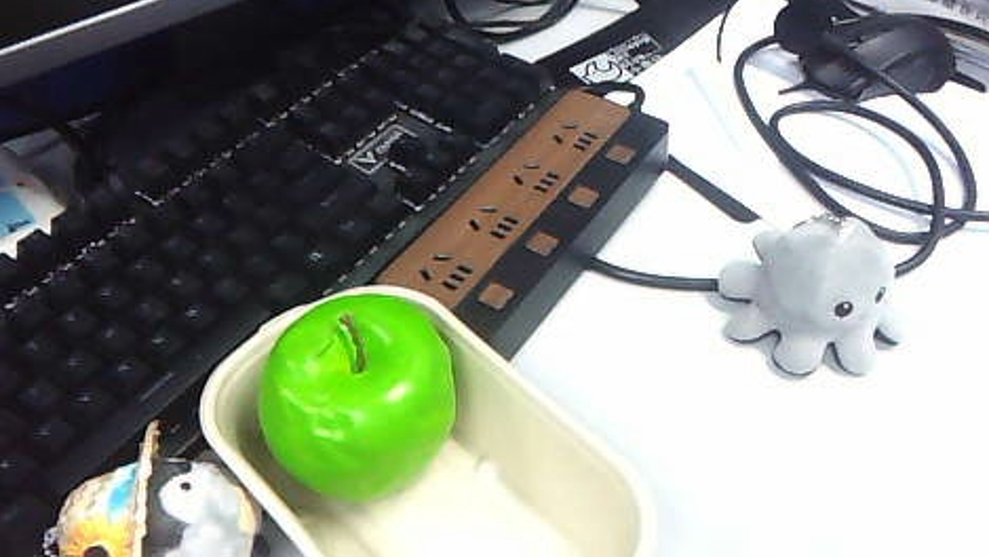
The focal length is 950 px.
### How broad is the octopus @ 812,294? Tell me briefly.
Side to side, the width of the octopus @ 812,294 is about 8.4 centimeters.

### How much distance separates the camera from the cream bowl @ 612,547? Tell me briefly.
From the viewpoint of this photo, the cream bowl @ 612,547 is 36.8 centimeters away.

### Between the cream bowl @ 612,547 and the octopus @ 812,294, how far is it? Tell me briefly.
The distance separating the octopus @ 812,294 and the cream bowl @ 612,547 is roughly 16.3 centimeters.

